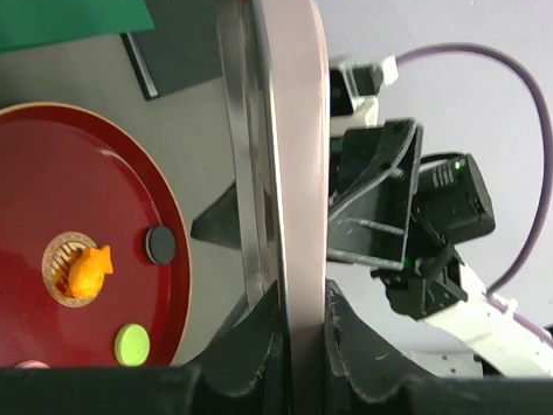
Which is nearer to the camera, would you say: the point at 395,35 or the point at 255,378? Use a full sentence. For the point at 395,35 versus the point at 255,378, closer to the camera is the point at 255,378.
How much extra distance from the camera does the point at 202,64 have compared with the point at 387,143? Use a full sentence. The depth of the point at 202,64 exceeds that of the point at 387,143 by 34.3 centimeters.
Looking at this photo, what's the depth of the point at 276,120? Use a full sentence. In this image, the depth of the point at 276,120 is roughly 8.3 centimeters.
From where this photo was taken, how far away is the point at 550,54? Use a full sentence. From where the picture was taken, the point at 550,54 is about 66.2 centimeters away.
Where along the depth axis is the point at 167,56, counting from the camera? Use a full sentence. The point at 167,56 appears at a camera distance of 59.0 centimeters.
